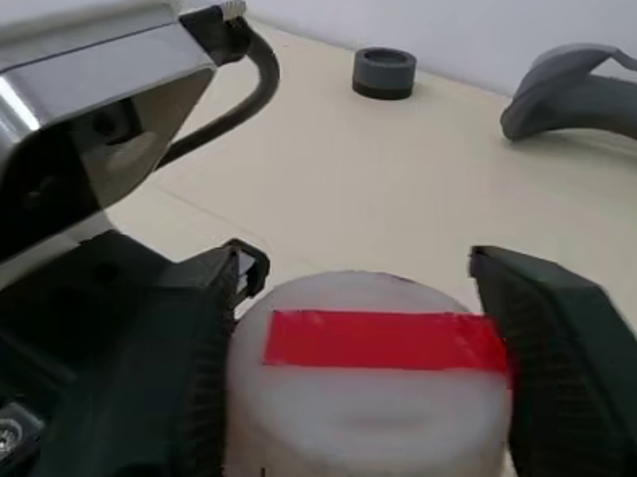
the plain red label strip size along longest axis	0.031 m
the plain red label strip camera depth	0.082 m
